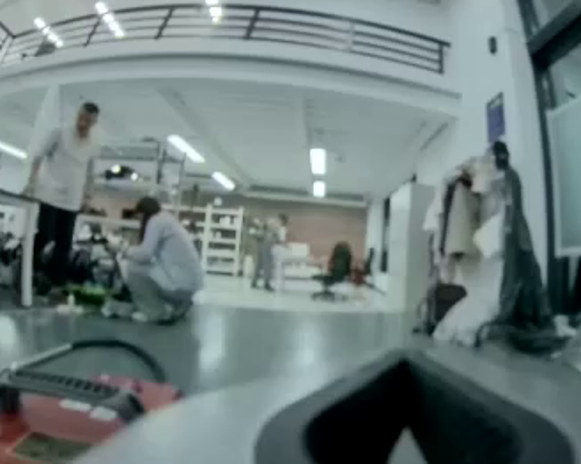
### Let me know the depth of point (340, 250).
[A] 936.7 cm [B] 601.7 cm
[B] 601.7 cm

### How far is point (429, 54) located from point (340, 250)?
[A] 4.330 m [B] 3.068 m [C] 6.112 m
[A] 4.330 m

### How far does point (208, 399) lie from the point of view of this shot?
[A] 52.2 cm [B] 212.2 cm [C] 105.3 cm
[C] 105.3 cm

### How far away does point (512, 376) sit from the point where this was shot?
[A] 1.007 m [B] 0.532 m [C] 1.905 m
[A] 1.007 m

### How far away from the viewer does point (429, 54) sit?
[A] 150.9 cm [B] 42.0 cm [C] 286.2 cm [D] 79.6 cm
[C] 286.2 cm

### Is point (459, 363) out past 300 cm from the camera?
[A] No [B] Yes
[A] No

